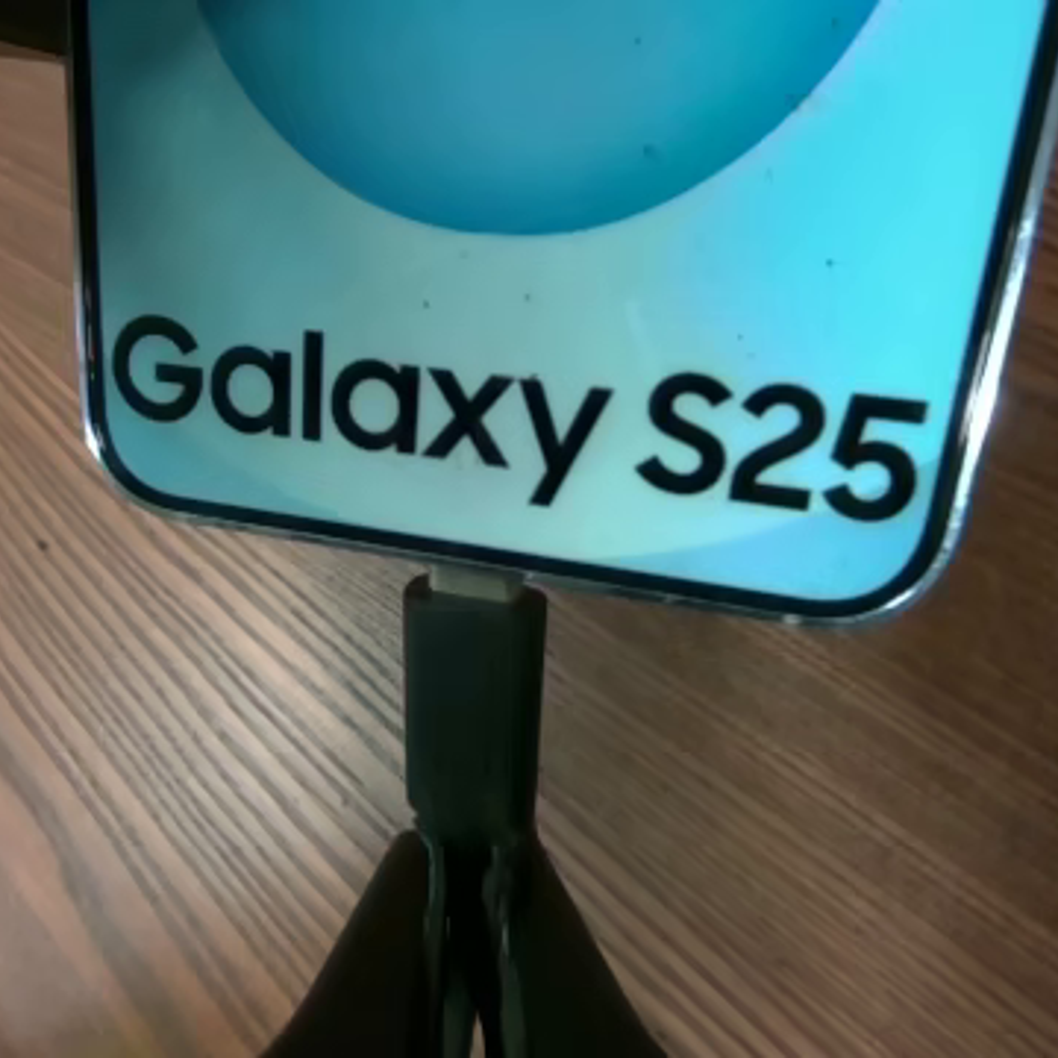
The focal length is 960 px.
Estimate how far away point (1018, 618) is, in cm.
16.4
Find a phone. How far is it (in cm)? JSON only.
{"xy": [553, 265], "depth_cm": 7.0}
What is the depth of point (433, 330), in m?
0.07
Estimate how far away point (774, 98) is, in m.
0.06
